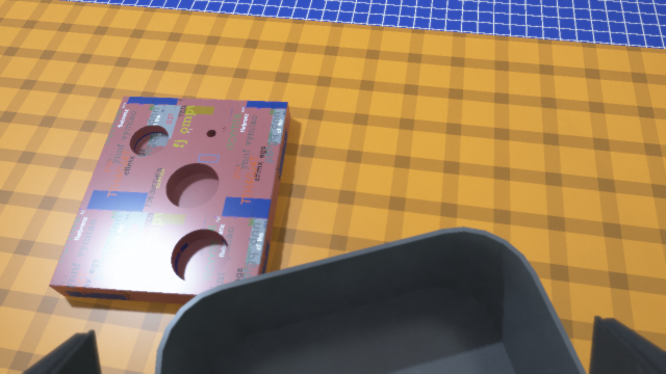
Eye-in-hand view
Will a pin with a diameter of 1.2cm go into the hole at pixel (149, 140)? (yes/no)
yes
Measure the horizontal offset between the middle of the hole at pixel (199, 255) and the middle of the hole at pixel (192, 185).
4.3cm
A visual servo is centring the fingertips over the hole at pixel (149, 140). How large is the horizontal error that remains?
18.8cm
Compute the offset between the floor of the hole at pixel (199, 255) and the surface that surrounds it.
1.1cm
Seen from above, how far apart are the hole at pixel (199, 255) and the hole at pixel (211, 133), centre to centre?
7.7cm
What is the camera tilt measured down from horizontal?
58°
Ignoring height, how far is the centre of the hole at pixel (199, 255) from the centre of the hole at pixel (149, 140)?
8.3cm
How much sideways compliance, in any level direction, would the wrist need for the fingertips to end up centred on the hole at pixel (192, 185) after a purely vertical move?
14.5cm
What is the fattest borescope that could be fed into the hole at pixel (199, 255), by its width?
2.9cm
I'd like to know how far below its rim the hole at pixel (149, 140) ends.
0.8cm
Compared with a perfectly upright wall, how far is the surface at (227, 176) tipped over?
90°
